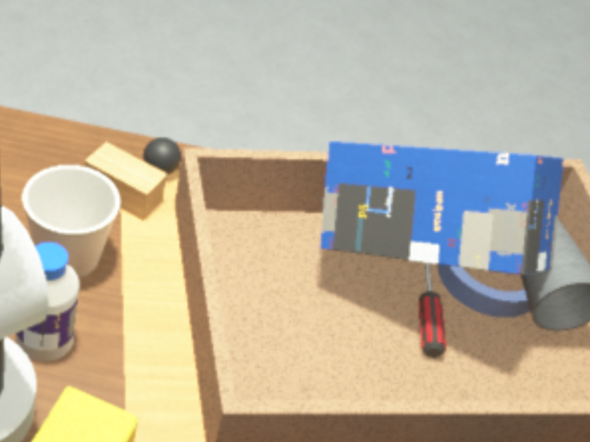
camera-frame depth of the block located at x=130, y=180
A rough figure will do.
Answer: around 1003 mm
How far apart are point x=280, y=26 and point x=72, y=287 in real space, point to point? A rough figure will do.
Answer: around 1749 mm
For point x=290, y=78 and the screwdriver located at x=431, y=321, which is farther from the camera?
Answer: point x=290, y=78
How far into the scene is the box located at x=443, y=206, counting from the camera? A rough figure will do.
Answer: around 914 mm
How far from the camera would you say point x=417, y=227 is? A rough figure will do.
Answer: around 924 mm
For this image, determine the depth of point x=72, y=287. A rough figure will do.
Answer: around 841 mm
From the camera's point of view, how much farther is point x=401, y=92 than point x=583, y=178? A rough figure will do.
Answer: around 1329 mm
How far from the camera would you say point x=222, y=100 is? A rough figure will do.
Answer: around 2265 mm
